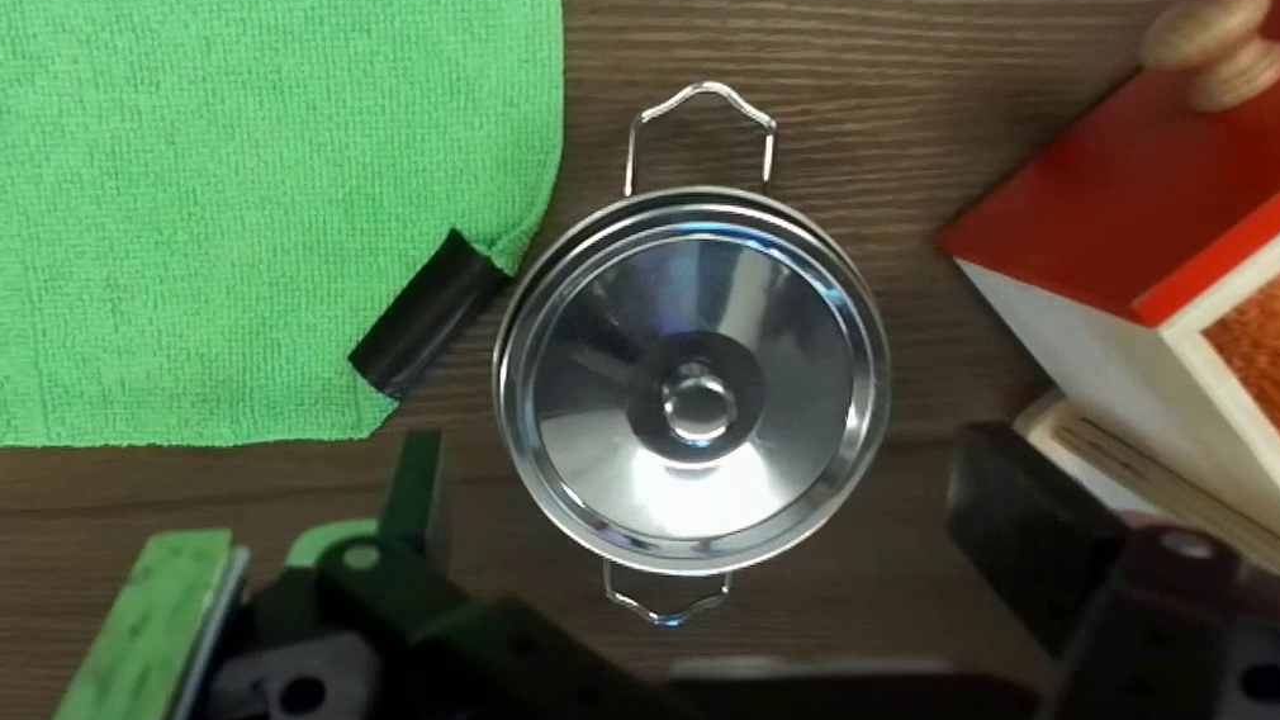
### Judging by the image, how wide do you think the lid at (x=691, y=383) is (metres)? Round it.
0.10 m

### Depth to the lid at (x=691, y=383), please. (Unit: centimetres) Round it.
24 cm

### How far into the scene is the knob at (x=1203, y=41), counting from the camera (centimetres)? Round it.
19 cm

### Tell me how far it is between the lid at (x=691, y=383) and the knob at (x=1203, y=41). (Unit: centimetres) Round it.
13 cm

